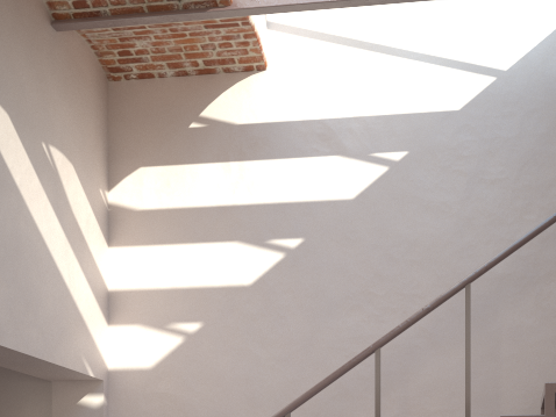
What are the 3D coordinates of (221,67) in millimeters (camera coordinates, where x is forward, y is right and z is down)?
(7887, -380, -918)

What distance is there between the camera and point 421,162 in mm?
7439

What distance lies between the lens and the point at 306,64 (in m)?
7.81

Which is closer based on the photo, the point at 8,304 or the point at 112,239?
the point at 8,304

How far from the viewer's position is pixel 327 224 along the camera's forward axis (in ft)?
24.5

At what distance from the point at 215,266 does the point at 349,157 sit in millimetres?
1176

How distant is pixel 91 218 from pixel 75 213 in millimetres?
273

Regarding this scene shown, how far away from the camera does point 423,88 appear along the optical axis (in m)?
7.57

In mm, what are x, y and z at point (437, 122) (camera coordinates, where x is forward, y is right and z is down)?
(7489, 1076, -551)

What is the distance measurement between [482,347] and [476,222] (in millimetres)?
839

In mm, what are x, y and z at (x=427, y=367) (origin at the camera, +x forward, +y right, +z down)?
(7036, 996, 1028)

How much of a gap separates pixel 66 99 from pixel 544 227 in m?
3.18

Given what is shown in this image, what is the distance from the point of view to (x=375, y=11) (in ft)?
25.6

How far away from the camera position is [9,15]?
6647mm

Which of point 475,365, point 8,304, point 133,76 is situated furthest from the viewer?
point 133,76

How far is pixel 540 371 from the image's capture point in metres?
6.87

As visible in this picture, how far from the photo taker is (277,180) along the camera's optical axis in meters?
7.63

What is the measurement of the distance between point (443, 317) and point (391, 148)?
1211mm

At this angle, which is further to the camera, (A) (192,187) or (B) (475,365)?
(A) (192,187)

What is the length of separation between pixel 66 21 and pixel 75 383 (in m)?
2.31

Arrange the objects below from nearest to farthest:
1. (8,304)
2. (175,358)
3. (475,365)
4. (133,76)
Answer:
1. (8,304)
2. (475,365)
3. (175,358)
4. (133,76)

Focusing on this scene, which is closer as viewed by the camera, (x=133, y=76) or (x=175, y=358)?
(x=175, y=358)

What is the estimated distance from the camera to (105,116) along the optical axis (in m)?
7.97
